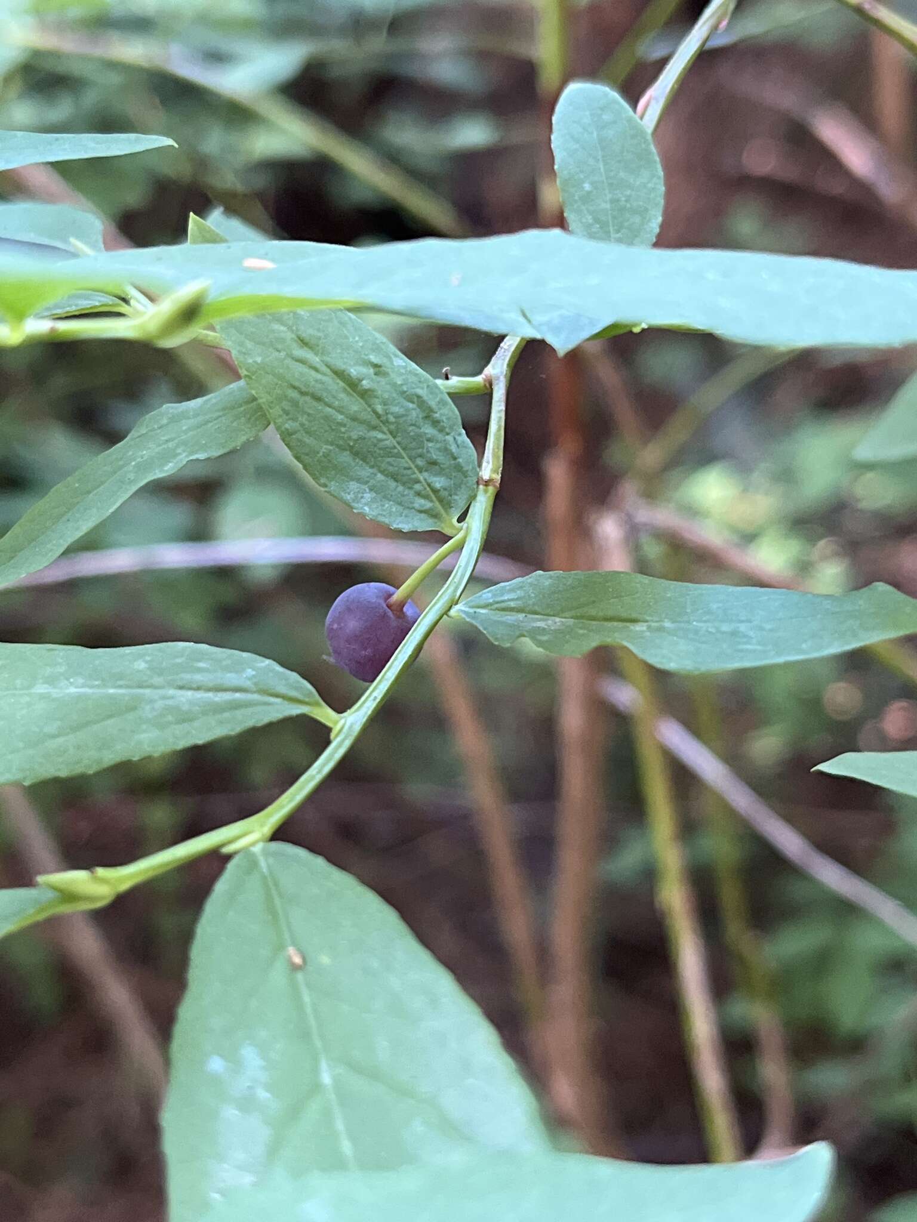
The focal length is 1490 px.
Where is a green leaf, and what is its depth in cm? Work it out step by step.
Pixel: (360, 416)
Opposite edges: (247, 320), (462, 508)
Span in pixels = sqrt((462 - 247)^2 + (508 - 320)^2) = 286 px
Physical span: about 2.4 cm
Distance = focal length * physical span / span in pixels = 1490 * 2.4 / 286 = 12.5 cm
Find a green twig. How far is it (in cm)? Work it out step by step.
Pixel: (350, 722)
Opposite edges: (37, 918), (521, 341)
Span in pixels = sqrt((521 - 37)^2 + (918 - 341)^2) = 753 px
Physical span: about 6.1 cm
Distance = focal length * physical span / span in pixels = 1490 * 6.1 / 753 = 12.1 cm
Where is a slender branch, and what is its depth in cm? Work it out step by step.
Pixel: (674, 888)
Opposite edges: (610, 512), (728, 1157)
Span in pixels = sqrt((728 - 610)^2 + (1157 - 512)^2) = 656 px
Physical span: about 11.6 cm
Distance = focal length * physical span / span in pixels = 1490 * 11.6 / 656 = 26.3 cm
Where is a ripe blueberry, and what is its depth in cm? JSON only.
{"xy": [367, 628], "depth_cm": 13.5}
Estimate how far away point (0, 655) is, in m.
0.121
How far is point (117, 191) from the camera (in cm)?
33.9
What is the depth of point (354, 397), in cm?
12.7
